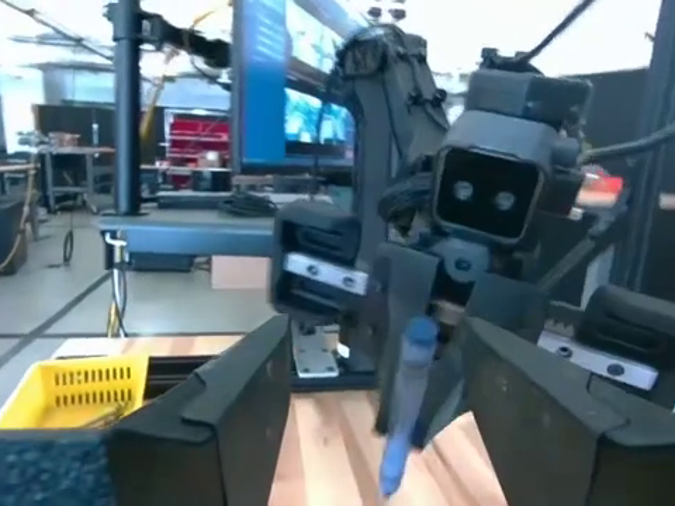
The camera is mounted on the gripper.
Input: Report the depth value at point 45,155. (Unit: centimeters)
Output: About 442 cm.
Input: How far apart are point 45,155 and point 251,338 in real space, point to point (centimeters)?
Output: roughly 527 cm
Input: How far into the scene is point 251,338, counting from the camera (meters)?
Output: 0.09 m, roughly.
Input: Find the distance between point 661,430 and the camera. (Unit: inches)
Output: Depth: 2 in.
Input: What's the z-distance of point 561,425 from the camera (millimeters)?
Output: That's 66 mm.
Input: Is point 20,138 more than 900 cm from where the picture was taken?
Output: No.
